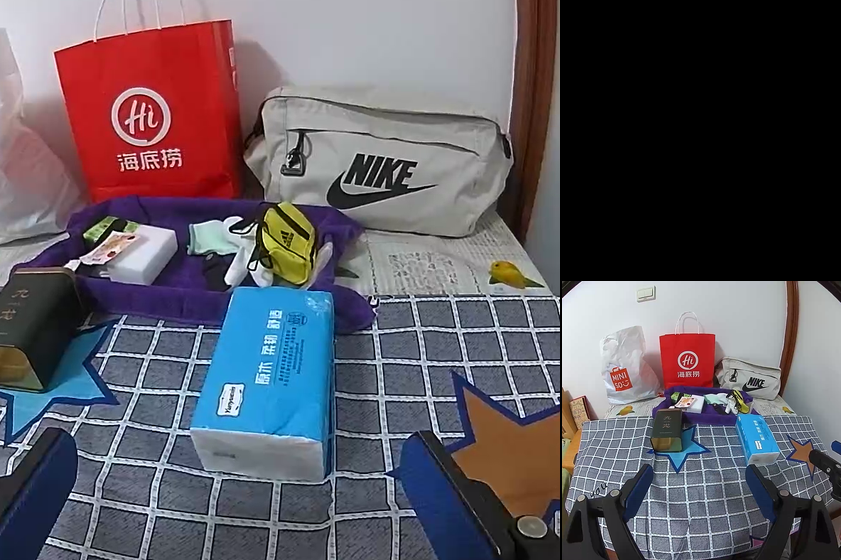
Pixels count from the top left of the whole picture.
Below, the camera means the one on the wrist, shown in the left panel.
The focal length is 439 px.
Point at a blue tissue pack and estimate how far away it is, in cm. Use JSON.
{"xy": [274, 382], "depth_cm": 29.7}
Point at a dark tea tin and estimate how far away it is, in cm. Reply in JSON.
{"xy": [24, 328], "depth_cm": 36.4}
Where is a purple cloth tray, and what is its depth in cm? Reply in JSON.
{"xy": [160, 300], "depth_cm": 43.3}
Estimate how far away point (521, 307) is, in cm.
39.2
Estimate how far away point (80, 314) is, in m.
0.449
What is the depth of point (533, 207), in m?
0.642
